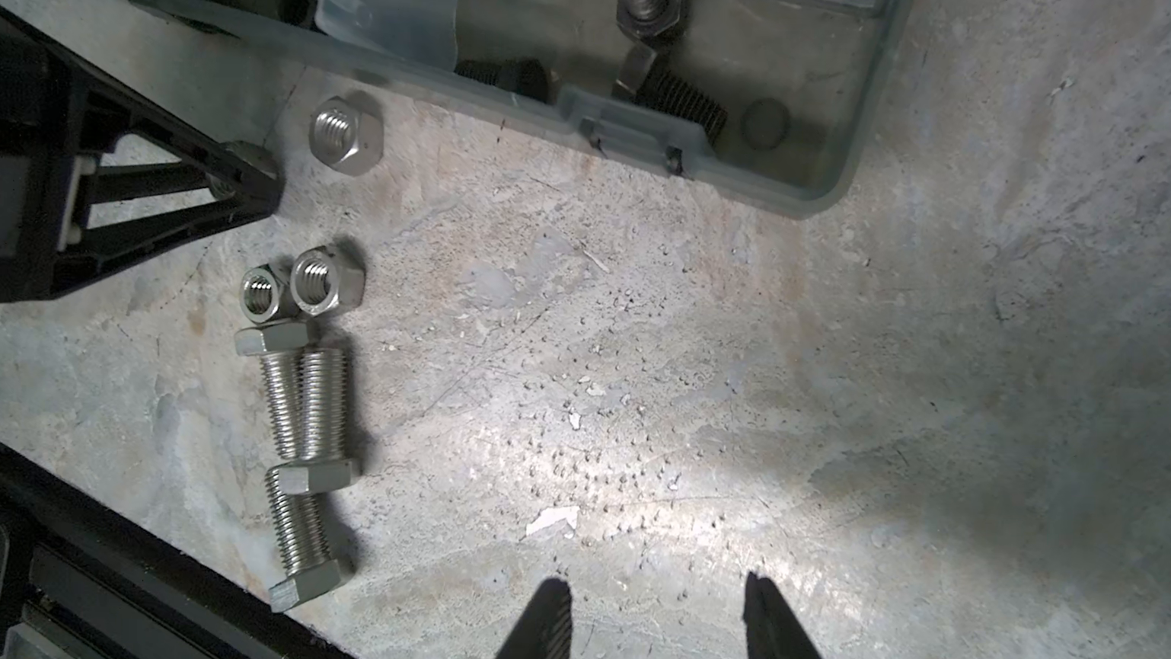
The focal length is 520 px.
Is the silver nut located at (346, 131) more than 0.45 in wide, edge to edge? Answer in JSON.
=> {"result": true}
